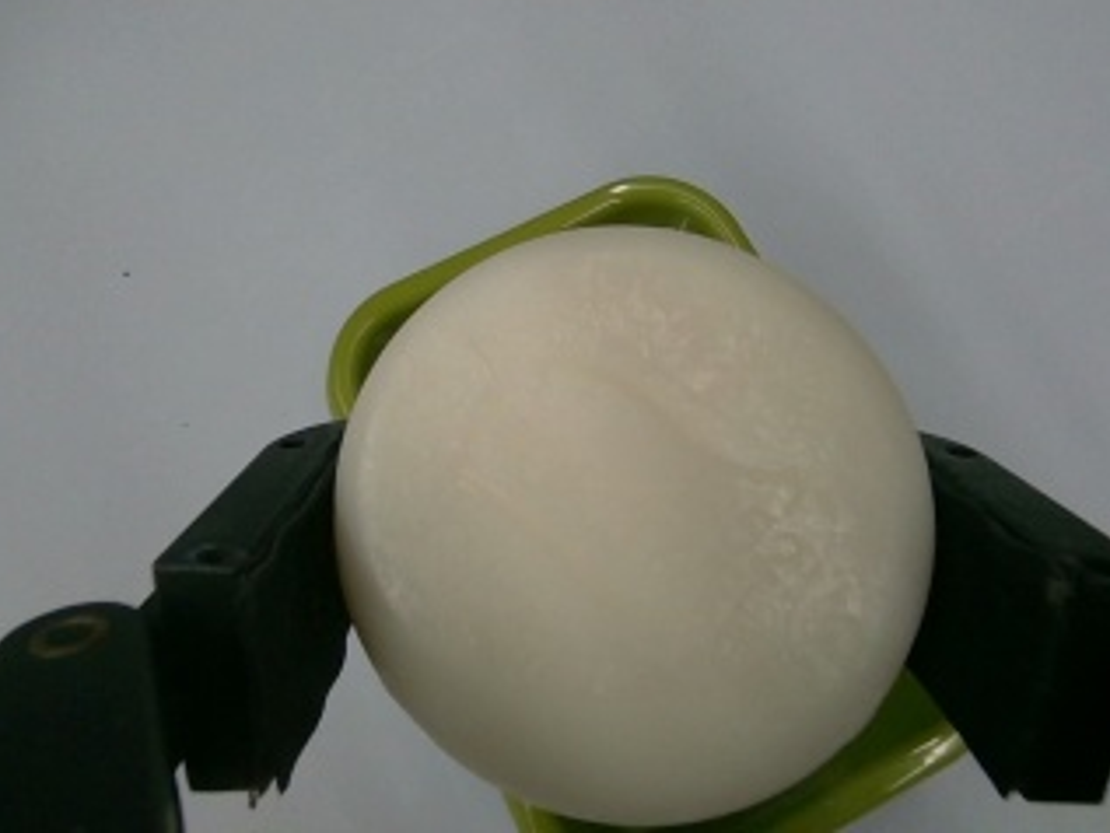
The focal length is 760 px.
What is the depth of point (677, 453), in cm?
7.2
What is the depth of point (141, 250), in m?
0.204
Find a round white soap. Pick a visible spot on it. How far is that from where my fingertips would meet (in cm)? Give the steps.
Where the fingertips would meet: at (598, 456), depth ~ 11.2 cm
Round white soap: at (635, 491), depth ~ 7.2 cm
Ahead = object depth - fingertip depth = 7.2 - 11.2 = -4.0 cm
Right of the fingertips ~ 0.0 cm
Down from the fingertips ~ 0.1 cm
Straight-line distance = sqrt(ahead**2 + right**2 + down**2) = sqrt((-4.0)**2 + 0.0**2 + 0.1**2) = 4.0 cm
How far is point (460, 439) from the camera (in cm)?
7.4
